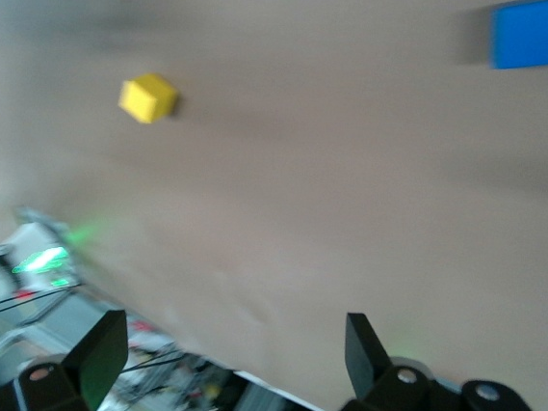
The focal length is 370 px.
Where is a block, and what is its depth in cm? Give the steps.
Pixel: (529, 29)
Edge pixels: (531, 0), (531, 66)
Size in pixels = 66 - 0 = 66 px
Real size ~ 5.0 cm
Depth = focal length * real size / size in pixels = 370 * 5.0 / 66 = 28.0 cm
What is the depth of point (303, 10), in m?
0.418
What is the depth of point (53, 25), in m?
0.621
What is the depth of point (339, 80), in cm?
43.8
